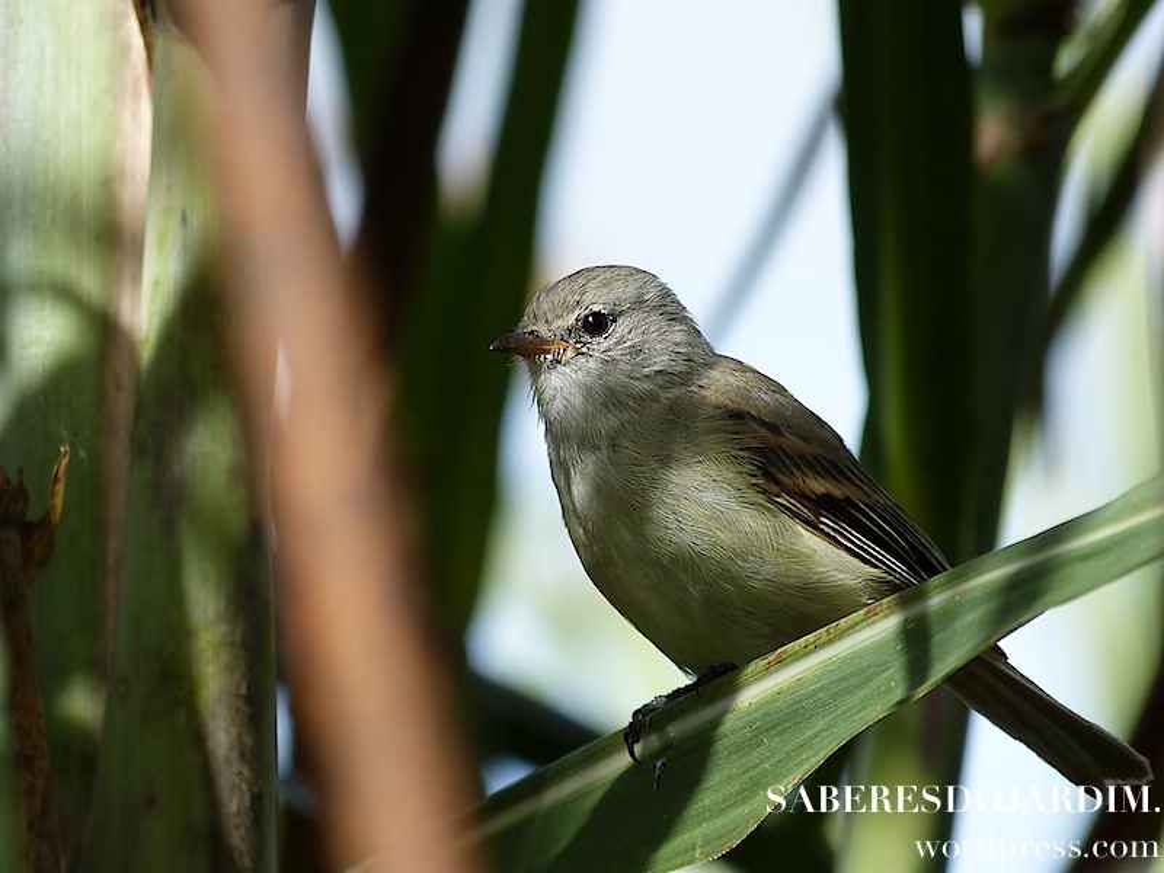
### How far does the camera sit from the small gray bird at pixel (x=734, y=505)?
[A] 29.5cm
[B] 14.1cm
A

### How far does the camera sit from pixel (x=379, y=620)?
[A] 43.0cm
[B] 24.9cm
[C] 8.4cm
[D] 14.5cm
D

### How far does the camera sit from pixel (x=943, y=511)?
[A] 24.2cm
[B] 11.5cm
A

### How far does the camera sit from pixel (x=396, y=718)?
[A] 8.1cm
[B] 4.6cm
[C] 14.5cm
C

